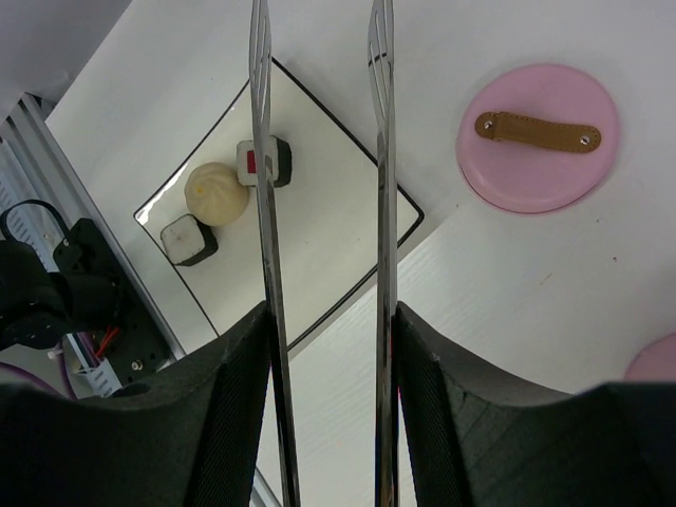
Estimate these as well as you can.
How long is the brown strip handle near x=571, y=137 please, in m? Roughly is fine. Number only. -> 0.08
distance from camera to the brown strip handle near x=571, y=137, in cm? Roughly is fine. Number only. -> 28
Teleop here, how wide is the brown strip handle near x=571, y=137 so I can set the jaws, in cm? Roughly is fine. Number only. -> 2
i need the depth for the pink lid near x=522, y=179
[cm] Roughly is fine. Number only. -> 29
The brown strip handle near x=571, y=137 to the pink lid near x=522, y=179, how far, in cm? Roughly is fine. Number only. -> 4
